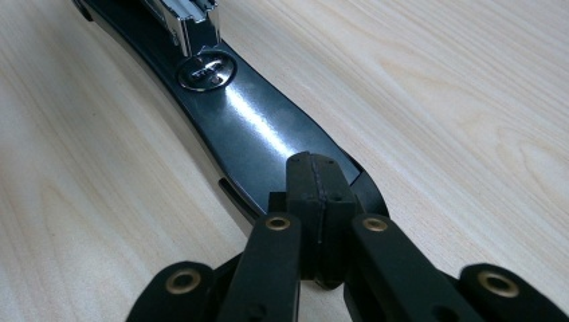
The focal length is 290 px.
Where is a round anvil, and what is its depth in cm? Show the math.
Location: (208, 70)
Opposite edges: (178, 81), (234, 62)
Span in pixels = sqrt((234 - 178)^2 + (81 - 62)^2) = 59 px
Real span ≈ 2.8 cm
Distance = focal length * real span / span in pixels = 290 * 2.8 / 59 = 13.8 cm
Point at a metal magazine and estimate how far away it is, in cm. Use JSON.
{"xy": [188, 22], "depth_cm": 11.3}
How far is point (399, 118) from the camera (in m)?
0.157
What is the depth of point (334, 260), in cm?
7.8
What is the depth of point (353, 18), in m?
0.193
